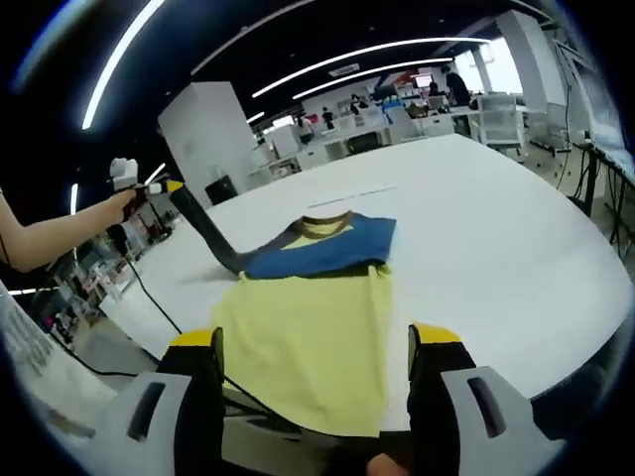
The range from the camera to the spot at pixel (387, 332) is 22 cm.
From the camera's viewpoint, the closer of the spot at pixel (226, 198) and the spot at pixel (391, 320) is the spot at pixel (391, 320).
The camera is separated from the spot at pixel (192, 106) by 233 cm.
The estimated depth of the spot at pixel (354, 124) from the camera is 220 cm.
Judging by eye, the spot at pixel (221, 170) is 281 cm from the camera.
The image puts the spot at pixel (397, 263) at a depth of 32 cm.
